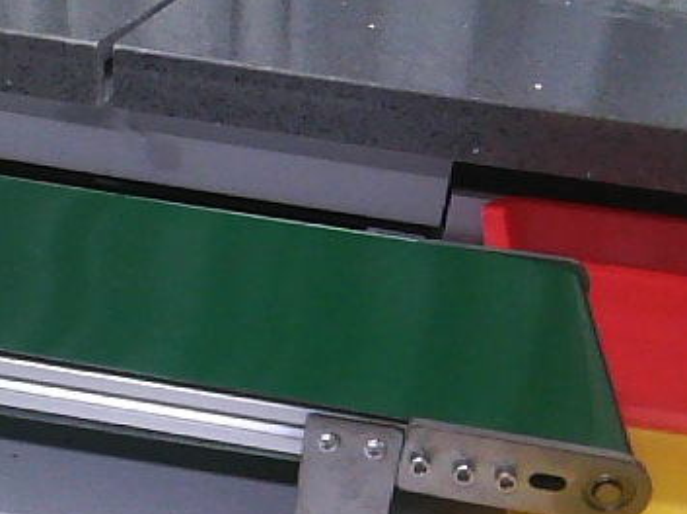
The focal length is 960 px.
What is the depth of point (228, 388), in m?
0.326
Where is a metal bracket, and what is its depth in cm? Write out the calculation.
Location: (349, 460)
Endpoints: (299, 486), (391, 505)
Size in the image = √((391 − 299)² + (505 − 486)²) = 94 px
Physical size ≈ 3.2 cm
Depth = focal length × physical size / size in the image = 960 × 3.2 / 94 = 32.7 cm
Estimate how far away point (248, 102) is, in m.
0.590
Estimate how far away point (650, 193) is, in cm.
59.5
